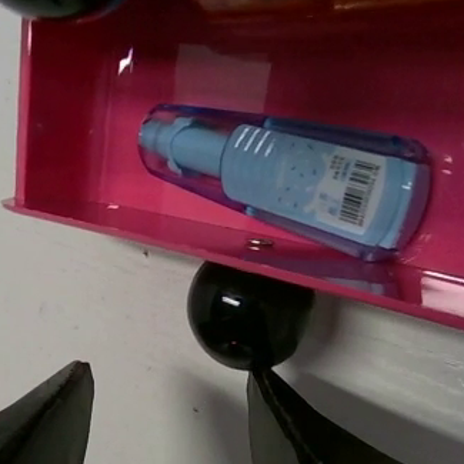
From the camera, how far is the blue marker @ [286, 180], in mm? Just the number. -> 131
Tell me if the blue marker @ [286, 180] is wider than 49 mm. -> no
